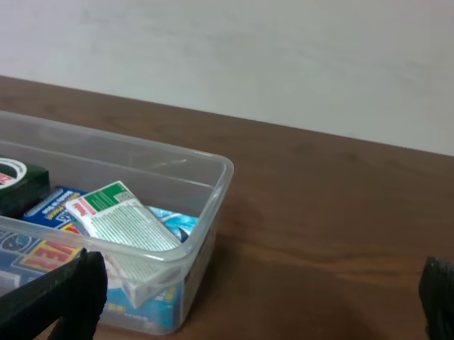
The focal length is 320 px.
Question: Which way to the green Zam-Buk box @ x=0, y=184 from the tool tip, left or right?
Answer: left

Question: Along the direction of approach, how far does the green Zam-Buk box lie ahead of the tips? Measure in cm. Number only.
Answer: 16.5

